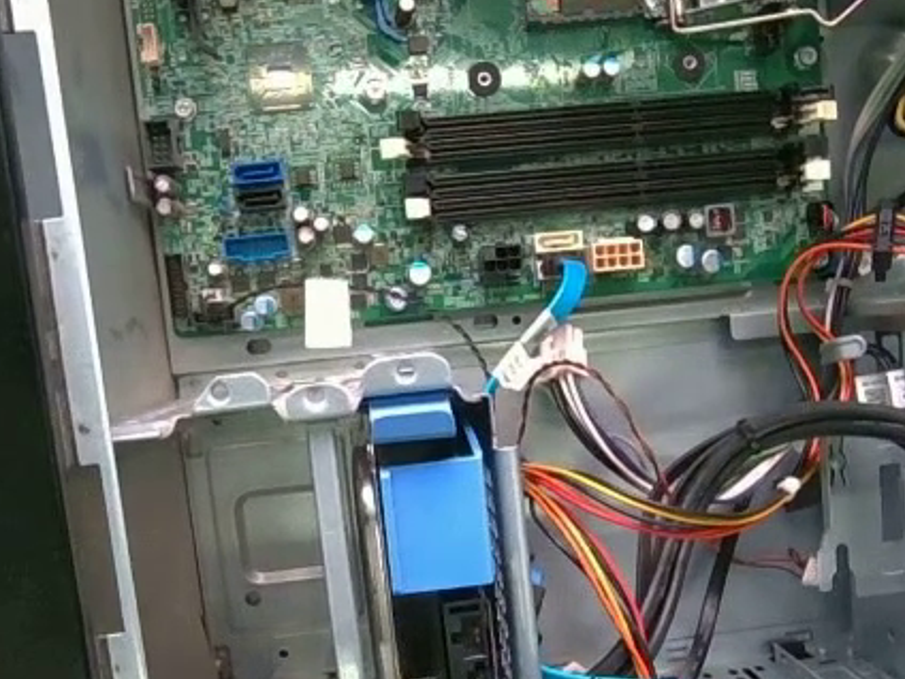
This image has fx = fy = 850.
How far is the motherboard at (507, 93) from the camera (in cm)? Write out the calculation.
Physical span ≈ 25.4 cm
Edges: (141, 117), (820, 74)
Apparent span = sqrt((820 - 141)^2 + (117 - 74)^2) = 680 px
Distance from the camera = focal length * physical span / apparent span = 850 * 25.4 / 680 = 31.8 cm
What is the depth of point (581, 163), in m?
0.31
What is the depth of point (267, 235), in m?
0.30
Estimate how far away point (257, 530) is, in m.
0.33
